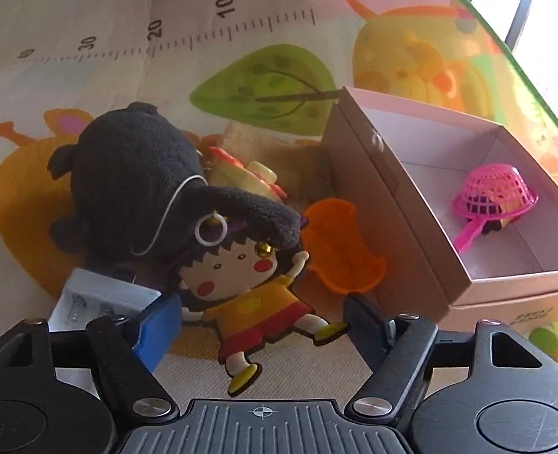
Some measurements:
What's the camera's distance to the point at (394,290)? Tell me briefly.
Relative to the camera, the point at (394,290) sits at a depth of 19.7cm.
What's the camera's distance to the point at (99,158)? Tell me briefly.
Relative to the camera, the point at (99,158) sits at a depth of 16.1cm.
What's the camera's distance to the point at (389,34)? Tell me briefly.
Relative to the camera, the point at (389,34) sits at a depth of 37.5cm.
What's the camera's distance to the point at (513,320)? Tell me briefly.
Relative to the camera, the point at (513,320) sits at a depth of 19.3cm.
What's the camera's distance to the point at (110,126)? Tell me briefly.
Relative to the camera, the point at (110,126) sits at a depth of 16.9cm.
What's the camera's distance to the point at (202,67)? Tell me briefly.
Relative to the camera, the point at (202,67) sits at a depth of 39.8cm.
